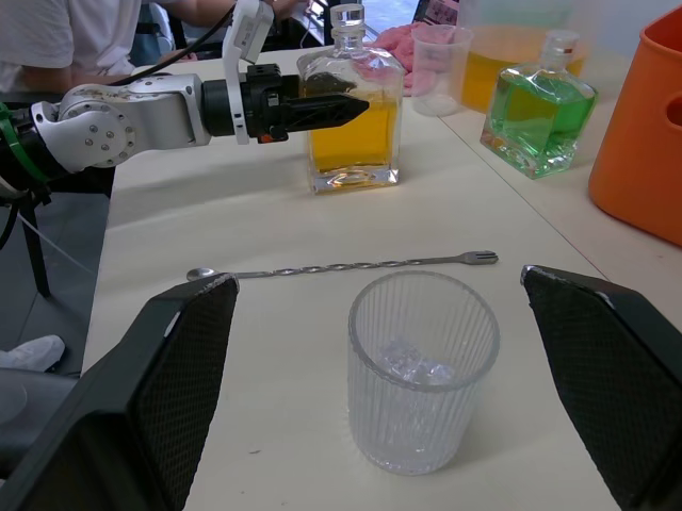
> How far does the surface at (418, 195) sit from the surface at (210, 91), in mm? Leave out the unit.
215
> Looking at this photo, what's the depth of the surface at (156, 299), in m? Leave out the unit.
0.075
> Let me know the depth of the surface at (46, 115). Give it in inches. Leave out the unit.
12.3
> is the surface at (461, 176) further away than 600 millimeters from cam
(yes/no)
No
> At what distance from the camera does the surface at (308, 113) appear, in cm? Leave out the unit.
35.1
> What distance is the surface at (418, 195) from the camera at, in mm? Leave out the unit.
421
